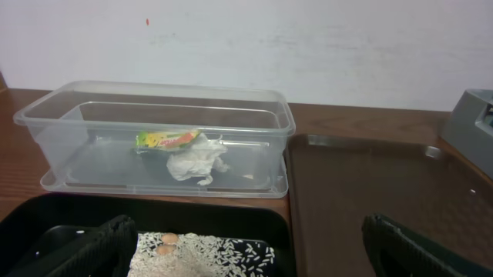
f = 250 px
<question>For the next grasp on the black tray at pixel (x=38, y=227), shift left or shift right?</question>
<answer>Left.</answer>
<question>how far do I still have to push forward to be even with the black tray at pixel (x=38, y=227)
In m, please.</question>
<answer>Around 0.124 metres.</answer>
